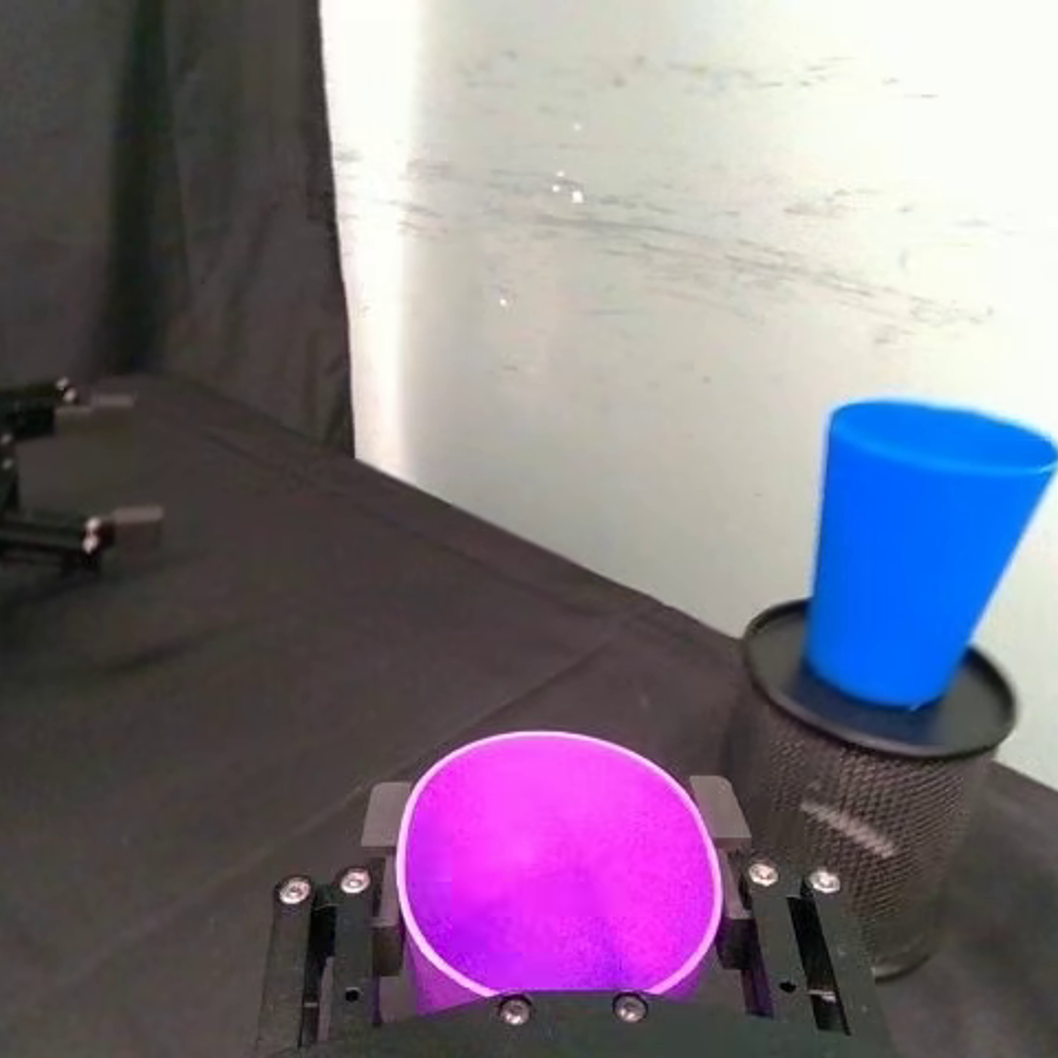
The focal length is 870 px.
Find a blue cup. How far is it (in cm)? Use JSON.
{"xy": [935, 490], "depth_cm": 22.9}
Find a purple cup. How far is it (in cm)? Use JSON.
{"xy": [558, 860], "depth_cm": 16.8}
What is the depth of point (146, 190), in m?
0.814
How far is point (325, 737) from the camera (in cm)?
38.4
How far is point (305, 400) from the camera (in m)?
0.984
